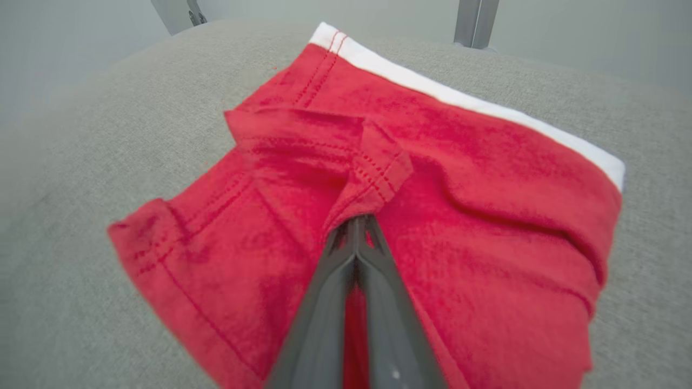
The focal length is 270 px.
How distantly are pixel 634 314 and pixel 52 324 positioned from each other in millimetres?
307

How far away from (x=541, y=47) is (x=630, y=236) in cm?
50.0

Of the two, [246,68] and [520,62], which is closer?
[520,62]

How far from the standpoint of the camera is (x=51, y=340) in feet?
0.48

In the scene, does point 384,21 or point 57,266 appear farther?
point 384,21

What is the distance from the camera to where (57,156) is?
0.839 feet

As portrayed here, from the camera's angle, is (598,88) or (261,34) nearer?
(598,88)

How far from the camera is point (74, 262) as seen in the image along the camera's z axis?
0.17 m

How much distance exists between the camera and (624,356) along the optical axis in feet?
0.32

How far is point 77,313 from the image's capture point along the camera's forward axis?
0.498ft

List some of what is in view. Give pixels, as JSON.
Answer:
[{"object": "garment", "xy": [486, 183]}]

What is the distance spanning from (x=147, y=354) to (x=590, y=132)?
29.0 centimetres

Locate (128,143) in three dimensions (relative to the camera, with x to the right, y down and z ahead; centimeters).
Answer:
(-19.8, -4.6, 23.9)

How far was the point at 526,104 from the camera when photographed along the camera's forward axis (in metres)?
0.19

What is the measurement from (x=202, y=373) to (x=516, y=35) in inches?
25.67

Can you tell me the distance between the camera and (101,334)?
141mm

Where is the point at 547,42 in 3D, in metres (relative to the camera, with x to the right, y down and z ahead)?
(0.363, -0.271, 0.462)

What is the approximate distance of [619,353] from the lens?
9.9cm
